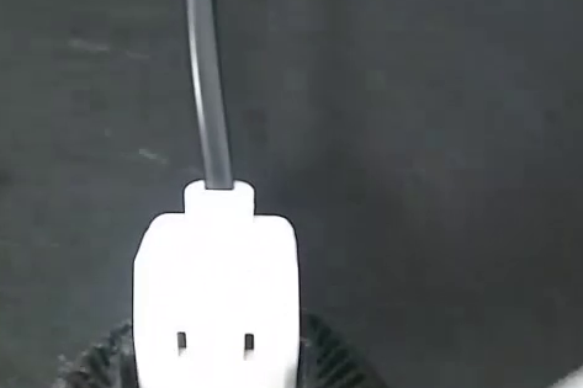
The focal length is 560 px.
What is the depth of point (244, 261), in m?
0.109
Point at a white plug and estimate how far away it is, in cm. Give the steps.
Pixel: (216, 292)
Edges: (138, 371), (296, 371)
Size in pixels = 296 - 138 = 158 px
True size: about 3.1 cm
Distance = focal length * true size / size in pixels = 560 * 3.1 / 158 = 11.0 cm
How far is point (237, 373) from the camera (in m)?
0.111
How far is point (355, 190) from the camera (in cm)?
13.5
